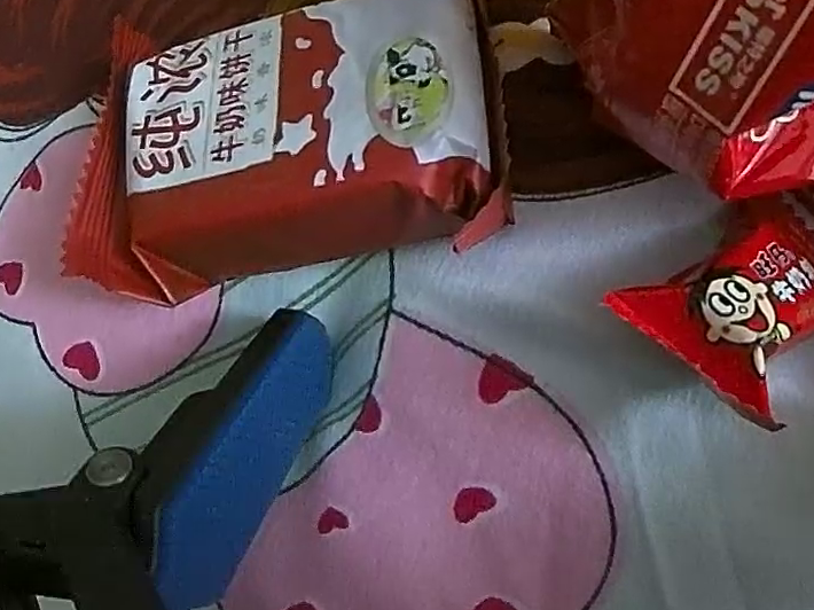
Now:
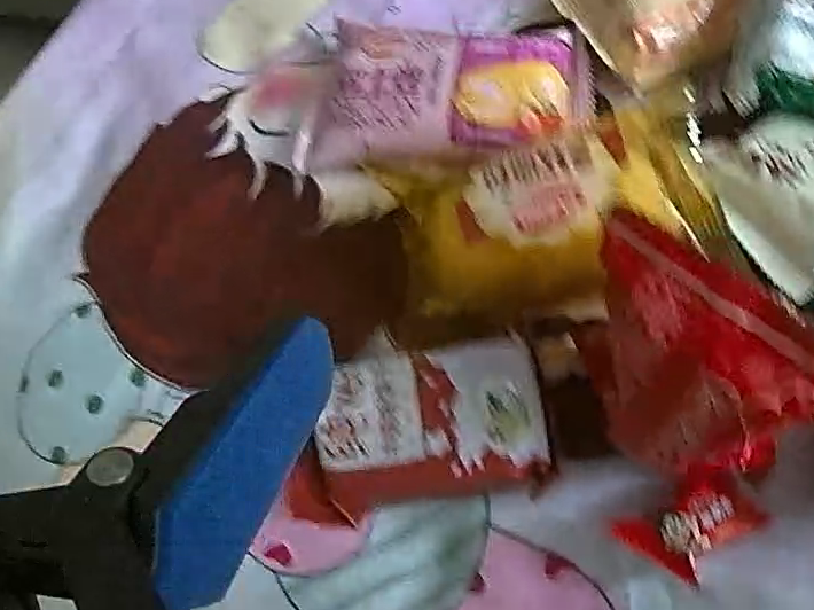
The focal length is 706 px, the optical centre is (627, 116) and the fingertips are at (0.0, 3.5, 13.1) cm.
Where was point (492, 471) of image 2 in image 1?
[382, 180]
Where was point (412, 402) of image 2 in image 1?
[271, 78]
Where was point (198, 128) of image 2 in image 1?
out of view
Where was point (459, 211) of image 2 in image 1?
out of view
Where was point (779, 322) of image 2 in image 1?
out of view
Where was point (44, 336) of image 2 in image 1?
out of view
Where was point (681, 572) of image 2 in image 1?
[735, 389]
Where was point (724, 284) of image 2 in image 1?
out of view
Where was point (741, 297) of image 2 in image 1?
out of view
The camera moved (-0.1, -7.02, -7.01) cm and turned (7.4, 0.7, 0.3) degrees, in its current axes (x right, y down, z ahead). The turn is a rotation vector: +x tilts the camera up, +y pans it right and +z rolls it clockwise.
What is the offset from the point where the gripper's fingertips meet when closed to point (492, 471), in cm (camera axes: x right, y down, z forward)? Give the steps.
In image 1: (382, 180)
Lens distortion: too large to triangulate
Depth by eye ≈ 16.3 cm
Right of the camera ≈ -3.5 cm
Down from the camera ≈ 9.1 cm
Offset = (right, down, depth) - fingertips = (-3.5, 9.1, 16.3) - (0.0, 3.5, 13.1) = (-3.5, 5.6, 3.2) cm
Would the fingertips close on that exact spot? no
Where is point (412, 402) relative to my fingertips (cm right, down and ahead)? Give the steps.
In image 1: (271, 78)
Lens distortion: too large to triangulate
Depth by eye ≈ 17.4 cm
Right of the camera ≈ -5.8 cm
Down from the camera ≈ 7.8 cm
Offset = (right, down, depth) - fingertips = (-5.8, 7.8, 17.4) - (0.0, 3.5, 13.1) = (-5.8, 4.3, 4.3) cm
Would the fingertips close on that exact spot? no
